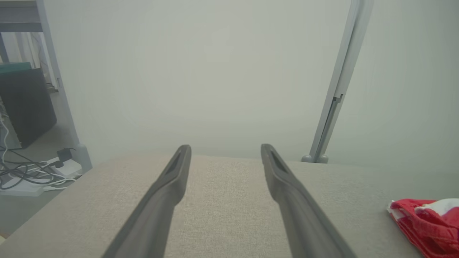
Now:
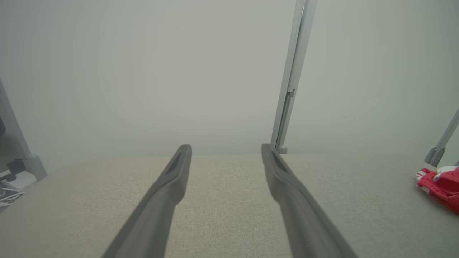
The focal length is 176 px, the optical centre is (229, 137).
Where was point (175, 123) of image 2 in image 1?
[213, 124]
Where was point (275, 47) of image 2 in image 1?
[325, 49]
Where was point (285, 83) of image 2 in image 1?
[333, 87]
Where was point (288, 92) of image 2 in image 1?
[335, 98]
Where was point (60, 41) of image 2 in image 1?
[115, 40]
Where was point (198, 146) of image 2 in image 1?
[234, 149]
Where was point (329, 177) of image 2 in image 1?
[391, 195]
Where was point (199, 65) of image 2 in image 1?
[243, 66]
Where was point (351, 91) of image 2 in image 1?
[408, 100]
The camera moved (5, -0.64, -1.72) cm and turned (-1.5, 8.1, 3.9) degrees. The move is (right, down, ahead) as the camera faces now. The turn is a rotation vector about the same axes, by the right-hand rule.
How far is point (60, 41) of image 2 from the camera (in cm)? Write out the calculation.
Match in image 1: (115, 40)
Lens distortion: too large to triangulate
Estimated depth ≈ 50.4 cm
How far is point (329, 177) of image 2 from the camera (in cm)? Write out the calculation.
Match in image 1: (391, 195)
Lens distortion: too large to triangulate
Estimated depth ≈ 39.8 cm
